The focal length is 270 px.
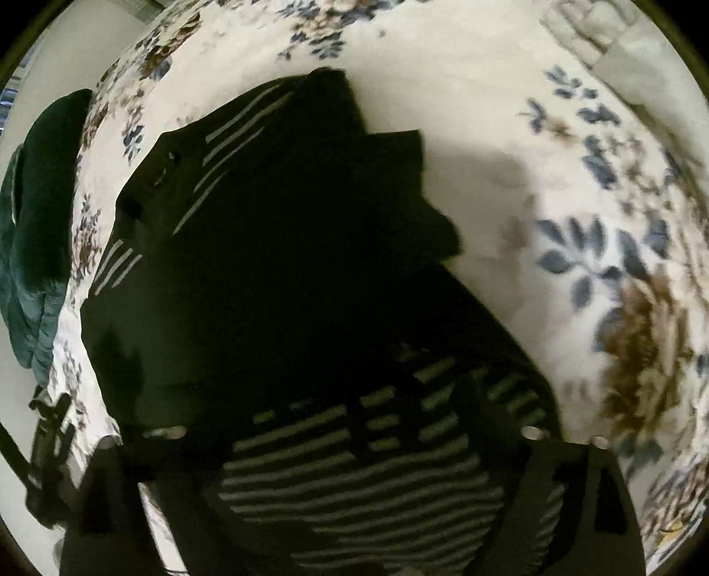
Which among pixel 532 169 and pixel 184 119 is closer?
pixel 532 169

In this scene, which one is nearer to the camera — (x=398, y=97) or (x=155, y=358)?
(x=398, y=97)

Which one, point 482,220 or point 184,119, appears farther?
point 184,119

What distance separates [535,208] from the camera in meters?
0.139

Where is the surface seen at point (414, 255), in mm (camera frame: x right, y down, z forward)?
(35, -25, 152)

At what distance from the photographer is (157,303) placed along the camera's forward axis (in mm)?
188

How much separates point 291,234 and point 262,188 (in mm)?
44

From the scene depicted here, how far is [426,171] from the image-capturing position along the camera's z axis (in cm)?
15.4

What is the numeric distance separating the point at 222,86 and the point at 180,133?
64 mm

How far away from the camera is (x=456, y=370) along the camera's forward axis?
0.481 ft

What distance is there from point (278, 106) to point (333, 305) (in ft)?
0.530

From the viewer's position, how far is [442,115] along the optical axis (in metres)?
0.148

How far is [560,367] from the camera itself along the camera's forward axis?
13.7cm

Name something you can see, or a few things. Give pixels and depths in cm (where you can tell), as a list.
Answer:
- garment [275,265]: 16.8 cm
- pale pillow [589,26]

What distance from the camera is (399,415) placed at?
0.484 ft

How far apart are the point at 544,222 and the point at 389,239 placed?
10.5cm

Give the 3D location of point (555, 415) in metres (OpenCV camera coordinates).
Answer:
(0.138, 0.079, 0.134)

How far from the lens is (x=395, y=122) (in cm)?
15.6
